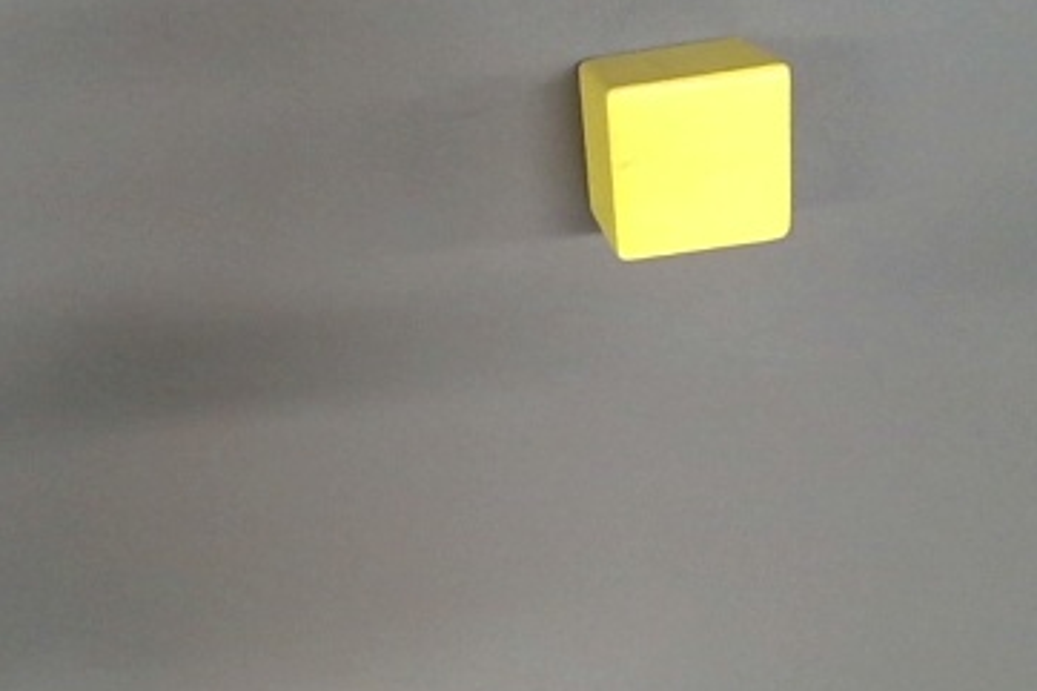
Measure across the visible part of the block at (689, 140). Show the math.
Real span ≈ 6.1 cm
Endpoints: (678, 47), (704, 252)
Span in the image = √((704 - 678)² + (252 - 47)²) = 207 px
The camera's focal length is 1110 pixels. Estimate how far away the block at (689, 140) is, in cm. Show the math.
Depth = focal length × real span / span in the image = 1110 × 6.1 / 207 = 32.7 cm
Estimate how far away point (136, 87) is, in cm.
34.7
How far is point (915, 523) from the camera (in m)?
0.406
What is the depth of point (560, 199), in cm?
35.9
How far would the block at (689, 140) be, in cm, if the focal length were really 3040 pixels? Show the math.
Depth = focal length × real span / span in the image = 3040 × 6.1 / 207 = 89.6 cm
